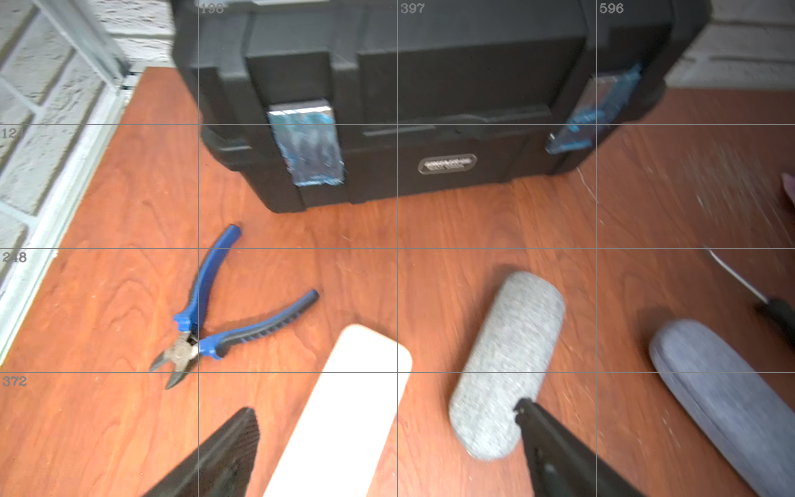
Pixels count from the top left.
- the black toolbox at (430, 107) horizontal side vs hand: Right.
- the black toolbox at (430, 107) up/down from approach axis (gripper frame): Up: 3 inches.
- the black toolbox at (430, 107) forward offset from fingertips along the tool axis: 7 inches.
